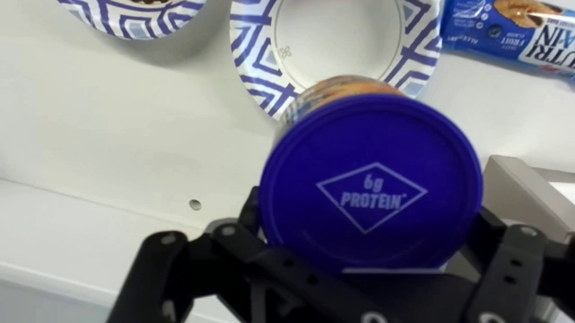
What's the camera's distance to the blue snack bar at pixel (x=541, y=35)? 229 millimeters
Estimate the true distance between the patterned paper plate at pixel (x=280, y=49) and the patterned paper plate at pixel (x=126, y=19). 119 millimeters
